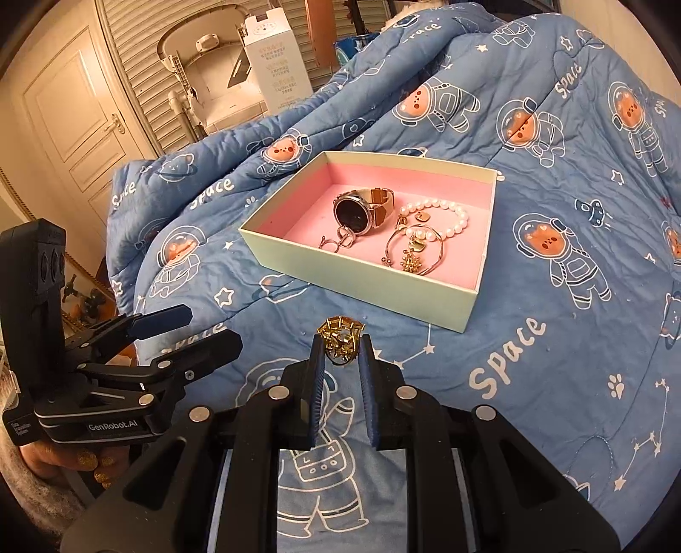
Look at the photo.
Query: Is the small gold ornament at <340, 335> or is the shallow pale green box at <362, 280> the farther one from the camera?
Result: The shallow pale green box is the more distant one.
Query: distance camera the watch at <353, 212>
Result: I'd say 23.8 centimetres.
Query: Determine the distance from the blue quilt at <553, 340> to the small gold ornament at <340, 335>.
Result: Just about 15.4 centimetres.
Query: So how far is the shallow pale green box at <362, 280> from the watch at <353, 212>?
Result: About 8.5 centimetres.
